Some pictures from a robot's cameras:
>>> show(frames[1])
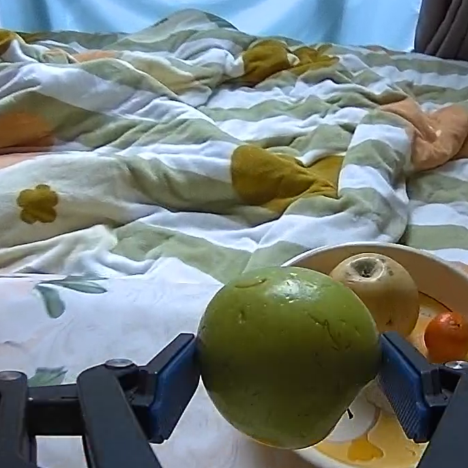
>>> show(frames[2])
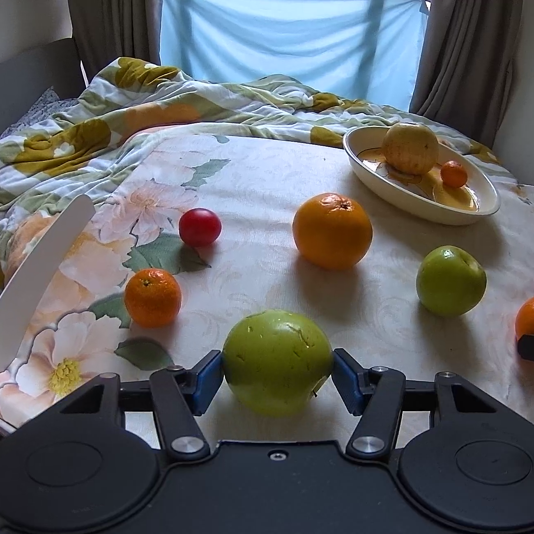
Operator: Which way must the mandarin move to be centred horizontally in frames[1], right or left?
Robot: Left
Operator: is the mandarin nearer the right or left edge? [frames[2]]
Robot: Left
